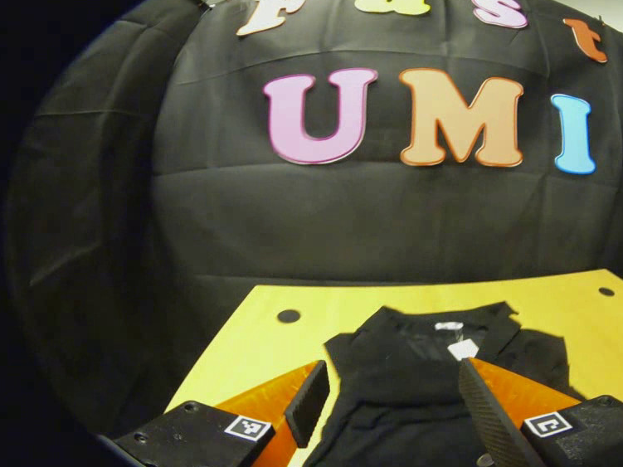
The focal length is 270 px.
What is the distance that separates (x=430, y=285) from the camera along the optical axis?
0.595m

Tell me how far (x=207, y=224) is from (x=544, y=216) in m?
0.979

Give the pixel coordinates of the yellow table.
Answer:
[607,339]

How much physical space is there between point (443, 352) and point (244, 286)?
0.609 m

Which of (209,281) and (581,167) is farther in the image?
(209,281)

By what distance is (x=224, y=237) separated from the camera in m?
0.755

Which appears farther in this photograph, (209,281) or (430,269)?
(209,281)

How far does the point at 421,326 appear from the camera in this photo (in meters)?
0.437

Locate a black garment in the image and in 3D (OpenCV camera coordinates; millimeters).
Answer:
(401,406), at (98, 257, 260)

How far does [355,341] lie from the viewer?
16.59 inches

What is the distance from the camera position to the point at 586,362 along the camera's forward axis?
7.91 inches

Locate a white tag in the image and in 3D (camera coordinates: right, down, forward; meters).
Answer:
(463, 348), at (0.242, 0.226, 0.348)

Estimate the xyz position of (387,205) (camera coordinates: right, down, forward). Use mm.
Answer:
(185, -80, 623)

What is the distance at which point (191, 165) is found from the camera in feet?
2.443

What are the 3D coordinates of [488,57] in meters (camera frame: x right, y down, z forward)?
(0.414, -0.563, 0.436)

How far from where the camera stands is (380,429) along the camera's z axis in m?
0.232

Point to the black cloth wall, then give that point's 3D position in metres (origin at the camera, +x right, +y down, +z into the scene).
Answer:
(392, 206), at (0.198, -0.076, 0.622)

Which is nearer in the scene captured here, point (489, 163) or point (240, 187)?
point (489, 163)

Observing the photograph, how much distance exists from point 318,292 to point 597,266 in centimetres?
93.3

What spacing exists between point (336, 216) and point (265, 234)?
0.669 feet

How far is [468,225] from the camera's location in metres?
0.584
